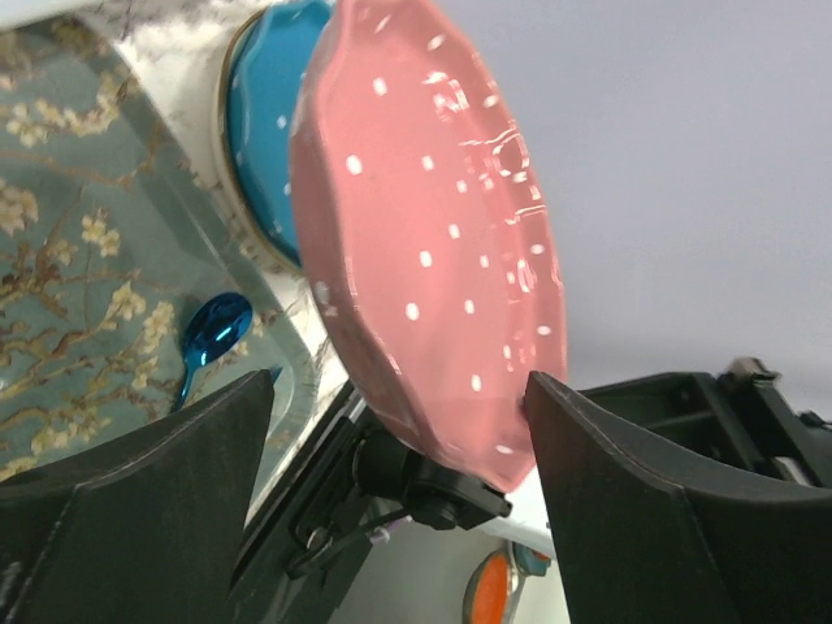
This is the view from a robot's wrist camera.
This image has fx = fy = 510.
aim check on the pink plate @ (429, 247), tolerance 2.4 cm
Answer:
yes
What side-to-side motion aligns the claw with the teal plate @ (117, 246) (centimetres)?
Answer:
I'd say 17 cm to the left.
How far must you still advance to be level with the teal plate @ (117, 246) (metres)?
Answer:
Approx. 0.14 m.
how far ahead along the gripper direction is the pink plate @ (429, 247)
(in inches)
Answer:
The pink plate @ (429, 247): 2 in.
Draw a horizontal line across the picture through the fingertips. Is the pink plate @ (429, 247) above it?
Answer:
Yes.
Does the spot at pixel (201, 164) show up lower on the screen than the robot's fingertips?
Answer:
No.
